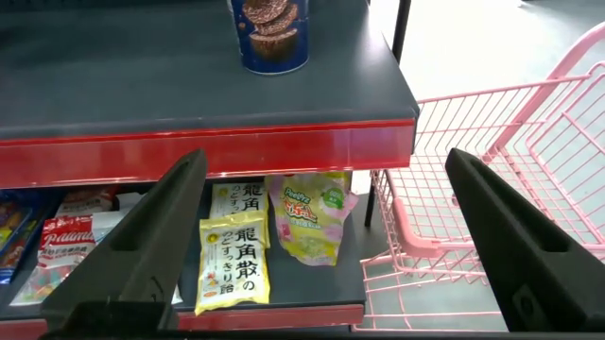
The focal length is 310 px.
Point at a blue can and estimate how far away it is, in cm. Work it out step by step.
Position in the image: (269, 34)
Endpoints: (238, 37), (307, 37)
Apparent size = 307 - 238 = 69 px
True size: about 5.9 cm
Distance = focal length * true size / apparent size = 310 * 5.9 / 69 = 26.5 cm
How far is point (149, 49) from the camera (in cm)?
33.7
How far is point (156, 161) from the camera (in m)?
0.238
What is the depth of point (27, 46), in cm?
35.7
